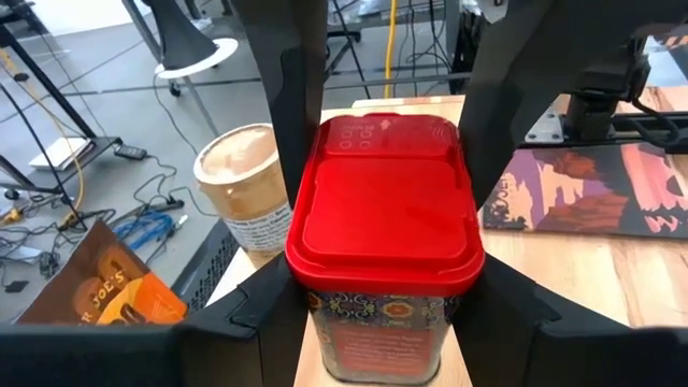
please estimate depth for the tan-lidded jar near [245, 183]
29 cm
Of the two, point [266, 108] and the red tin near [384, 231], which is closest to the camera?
The red tin near [384, 231]
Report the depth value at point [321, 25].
9 cm
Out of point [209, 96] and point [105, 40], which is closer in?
Point [209, 96]
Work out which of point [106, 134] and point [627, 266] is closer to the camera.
Point [627, 266]
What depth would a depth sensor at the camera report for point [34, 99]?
234 cm
